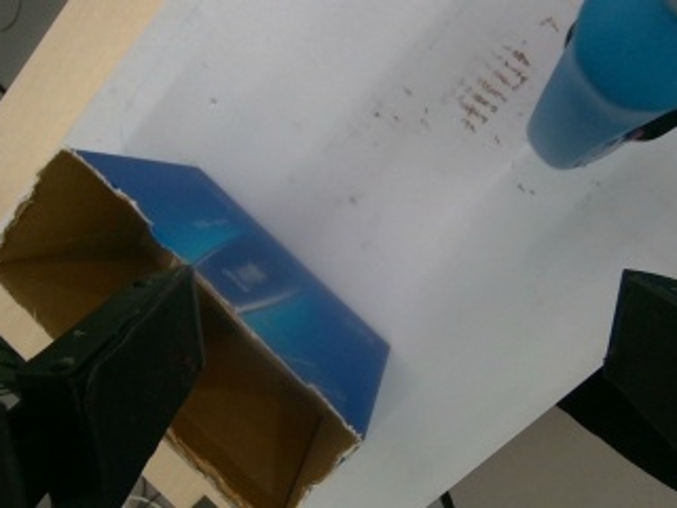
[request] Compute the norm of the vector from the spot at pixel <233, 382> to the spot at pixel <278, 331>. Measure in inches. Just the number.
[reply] 4.5
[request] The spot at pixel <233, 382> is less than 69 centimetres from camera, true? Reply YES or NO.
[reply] YES
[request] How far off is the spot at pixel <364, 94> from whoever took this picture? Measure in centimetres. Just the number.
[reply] 39.7
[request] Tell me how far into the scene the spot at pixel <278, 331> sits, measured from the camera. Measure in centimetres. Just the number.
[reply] 28.9
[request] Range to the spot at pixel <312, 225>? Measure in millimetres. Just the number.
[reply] 421
